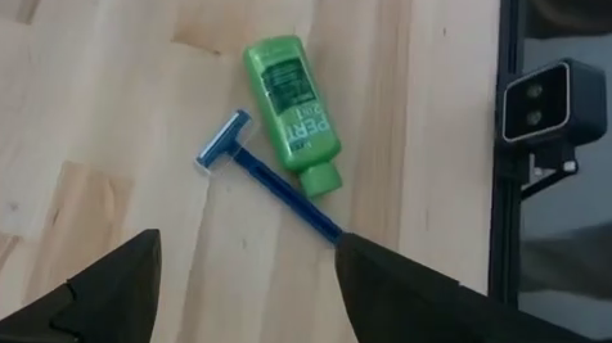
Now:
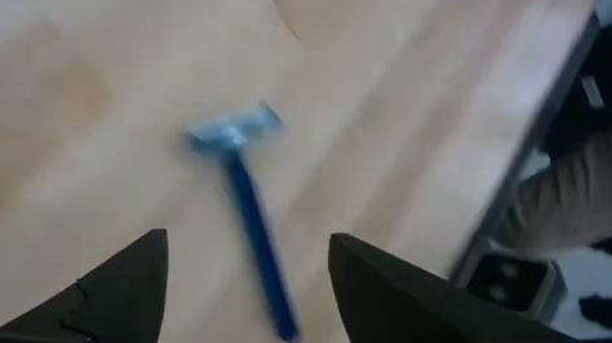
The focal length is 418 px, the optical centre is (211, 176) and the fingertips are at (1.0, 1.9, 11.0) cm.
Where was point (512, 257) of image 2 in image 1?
[531, 77]
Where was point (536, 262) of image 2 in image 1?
[553, 68]
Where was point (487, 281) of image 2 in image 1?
[525, 112]
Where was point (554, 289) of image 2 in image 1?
[580, 85]
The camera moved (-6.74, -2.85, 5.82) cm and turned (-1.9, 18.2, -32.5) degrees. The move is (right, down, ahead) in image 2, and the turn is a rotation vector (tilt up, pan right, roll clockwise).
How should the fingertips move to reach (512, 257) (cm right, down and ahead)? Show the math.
In image 1: (531, 77)
Lens distortion: small
Corrected for the turn = (531, 77) rotated by (1.9, -18.2, 32.5) degrees = (368, 205)
Parallax in x = 368 - 512 = -144 px
Pixels from centre = 368 - 211 = 157 px
Depth = (focal length · move right - pixels from centre · move ahead) / parallax = (418 · (-6.74) - 157 · 5.82) / (-144) = (-2817.32 - 913.74) / (-144) = -3731.06 / (-144) = 25.9 cm
Right of the camera ≈ 18.9 cm
Down from the camera ≈ 5.1 cm
From the fingertips = (right, down, depth) - fingertips = (18.9, 5.1, 25.9) - (1.0, 1.9, 11.0) = (17.9, 3.2, 14.9) cm
Would closing now pinch that exact spot? no
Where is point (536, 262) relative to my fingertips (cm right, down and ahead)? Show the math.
In image 1: (553, 68)
Lens distortion: small
Corrected for the turn = (553, 68) rotated by (1.9, -18.2, 32.5) degrees = (384, 208)
Parallax in x = 384 - 536 = -152 px
Pixels from centre = 384 - 211 = 173 px
Depth = (focal length · move right - pixels from centre · move ahead) / parallax = (418 · (-6.74) - 173 · 5.82) / (-152) = (-2817.32 - 1006.86) / (-152) = -3824.18 / (-152) = 25.2 cm
Right of the camera ≈ 19.9 cm
Down from the camera ≈ 5.3 cm
From the fingertips = (right, down, depth) - fingertips = (19.9, 5.3, 25.2) - (1.0, 1.9, 11.0) = (18.9, 3.4, 14.2) cm
Would closing now pinch that exact spot? no
